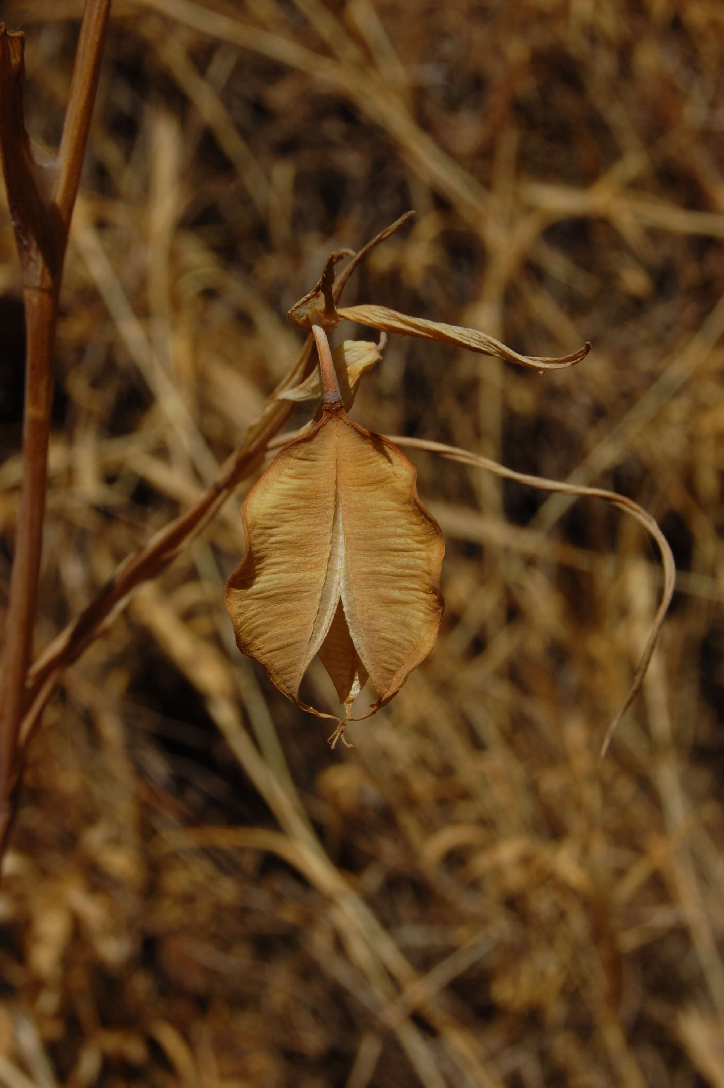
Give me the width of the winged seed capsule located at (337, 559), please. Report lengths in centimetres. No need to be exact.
2 centimetres
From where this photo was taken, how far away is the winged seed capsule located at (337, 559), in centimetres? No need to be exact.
12 centimetres
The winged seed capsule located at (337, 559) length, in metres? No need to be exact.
0.04 metres
